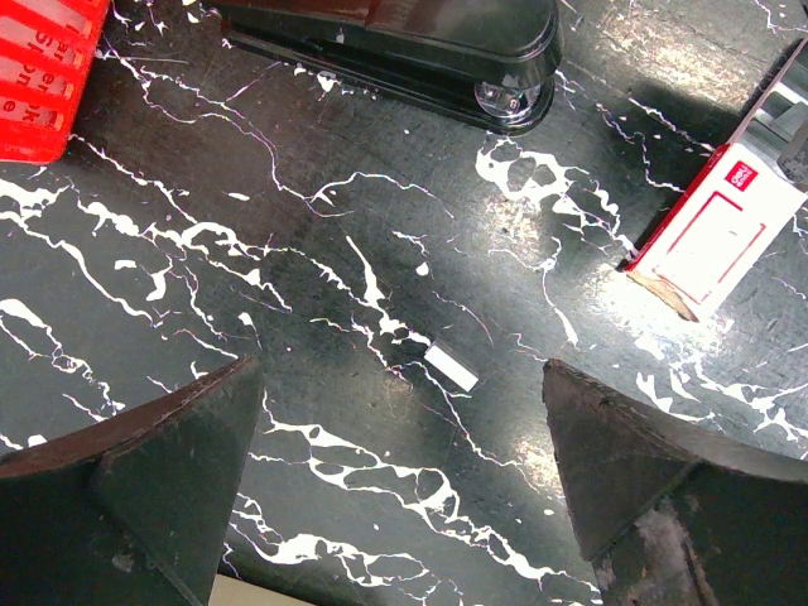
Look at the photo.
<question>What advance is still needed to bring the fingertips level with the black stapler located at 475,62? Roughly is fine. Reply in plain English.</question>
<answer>In the gripper's forward direction, the gap from the tips to the black stapler located at 475,62 measures 3 inches.</answer>
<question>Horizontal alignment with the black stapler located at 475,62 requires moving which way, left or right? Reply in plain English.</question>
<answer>To line up with the black stapler located at 475,62, the gripper must shift right.</answer>
